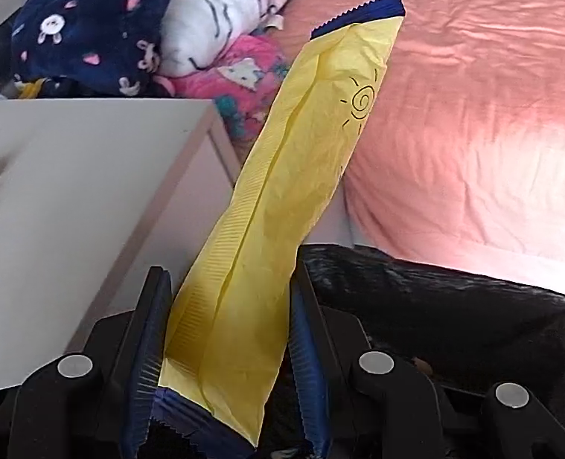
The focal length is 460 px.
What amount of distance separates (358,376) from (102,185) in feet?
1.050

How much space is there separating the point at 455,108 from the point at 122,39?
534mm

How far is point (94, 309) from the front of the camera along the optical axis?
28.7 centimetres

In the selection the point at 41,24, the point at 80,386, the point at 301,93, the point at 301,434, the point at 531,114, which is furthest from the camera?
the point at 531,114

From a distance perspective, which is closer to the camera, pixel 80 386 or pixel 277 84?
pixel 80 386

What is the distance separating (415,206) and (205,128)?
526mm

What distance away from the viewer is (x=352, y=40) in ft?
0.429

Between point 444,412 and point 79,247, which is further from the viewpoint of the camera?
point 79,247

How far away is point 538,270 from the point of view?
2.653 feet

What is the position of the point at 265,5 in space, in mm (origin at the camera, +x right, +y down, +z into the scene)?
(-27, -441, 827)

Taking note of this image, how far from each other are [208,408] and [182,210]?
279 millimetres

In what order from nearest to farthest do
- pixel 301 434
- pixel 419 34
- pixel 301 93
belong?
pixel 301 93
pixel 301 434
pixel 419 34

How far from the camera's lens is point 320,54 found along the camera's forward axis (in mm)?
133

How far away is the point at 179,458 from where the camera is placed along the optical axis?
409mm

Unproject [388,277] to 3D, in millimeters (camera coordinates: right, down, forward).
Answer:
(82, 38, 346)

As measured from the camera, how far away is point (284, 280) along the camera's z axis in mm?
115

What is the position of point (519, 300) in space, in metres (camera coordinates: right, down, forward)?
(0.174, 0.057, 0.302)

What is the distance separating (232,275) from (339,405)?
4.8 cm

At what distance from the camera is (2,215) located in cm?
35.7

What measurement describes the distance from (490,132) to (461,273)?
0.453 meters

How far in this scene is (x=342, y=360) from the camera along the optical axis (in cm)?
8.4

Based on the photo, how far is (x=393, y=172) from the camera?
0.766 meters

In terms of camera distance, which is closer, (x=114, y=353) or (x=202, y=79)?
(x=114, y=353)
